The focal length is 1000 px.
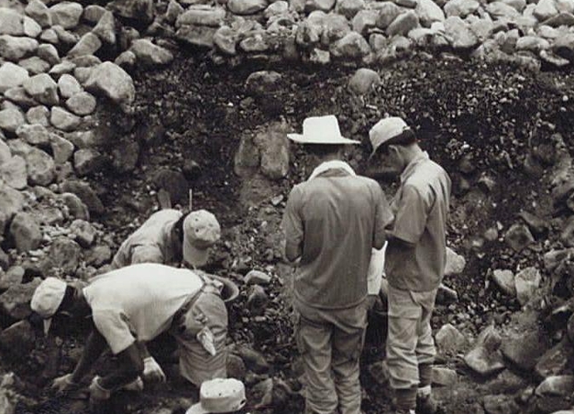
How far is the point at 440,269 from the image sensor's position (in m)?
5.79

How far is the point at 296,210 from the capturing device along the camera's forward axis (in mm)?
5524

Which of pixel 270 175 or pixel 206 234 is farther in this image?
pixel 270 175

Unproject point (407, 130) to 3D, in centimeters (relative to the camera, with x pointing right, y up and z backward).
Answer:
(70, 45, -577)

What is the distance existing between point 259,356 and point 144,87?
7.57 feet

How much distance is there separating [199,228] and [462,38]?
262 cm

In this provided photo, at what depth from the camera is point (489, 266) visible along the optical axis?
6687 millimetres

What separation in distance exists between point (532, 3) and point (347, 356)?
3.22m

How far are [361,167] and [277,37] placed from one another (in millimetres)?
1238

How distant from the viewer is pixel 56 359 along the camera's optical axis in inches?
237

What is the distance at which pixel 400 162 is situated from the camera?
590 cm

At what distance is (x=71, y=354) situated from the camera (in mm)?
6094

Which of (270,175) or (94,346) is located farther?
(270,175)

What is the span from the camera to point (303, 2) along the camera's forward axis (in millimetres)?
7554

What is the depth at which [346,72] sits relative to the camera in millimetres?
7276

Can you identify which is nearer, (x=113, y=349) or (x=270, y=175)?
(x=113, y=349)

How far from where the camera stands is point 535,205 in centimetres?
679

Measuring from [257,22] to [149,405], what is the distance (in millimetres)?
3104

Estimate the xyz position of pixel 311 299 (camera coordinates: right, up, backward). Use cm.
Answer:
(14, -52, -561)

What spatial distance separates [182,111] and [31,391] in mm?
2377

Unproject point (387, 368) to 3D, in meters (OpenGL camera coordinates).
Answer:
(0.60, -0.96, -5.93)
